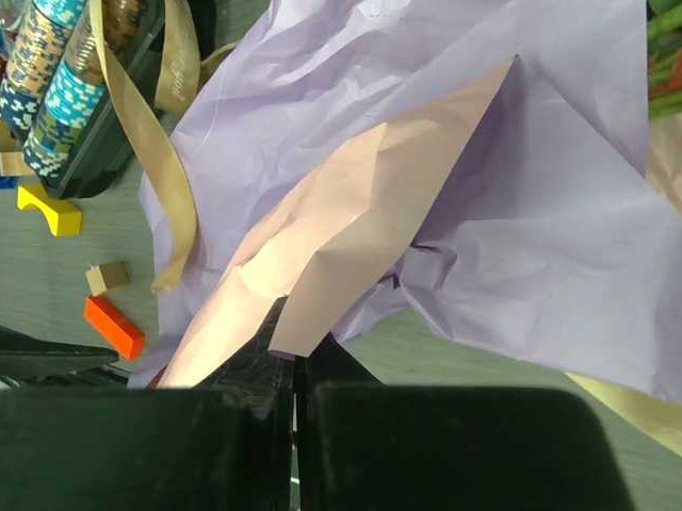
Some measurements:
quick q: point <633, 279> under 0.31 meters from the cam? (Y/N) Y
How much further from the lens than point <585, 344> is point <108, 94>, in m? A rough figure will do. Point <108, 94> sits 0.10 meters further back.
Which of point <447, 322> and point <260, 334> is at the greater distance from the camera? I'd go with point <447, 322>.
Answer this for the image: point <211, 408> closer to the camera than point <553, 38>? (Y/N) Y
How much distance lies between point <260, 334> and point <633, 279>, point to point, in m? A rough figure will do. I'd say 0.17 meters.
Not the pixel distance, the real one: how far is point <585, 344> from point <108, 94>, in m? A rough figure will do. Best guess: 0.33 meters.
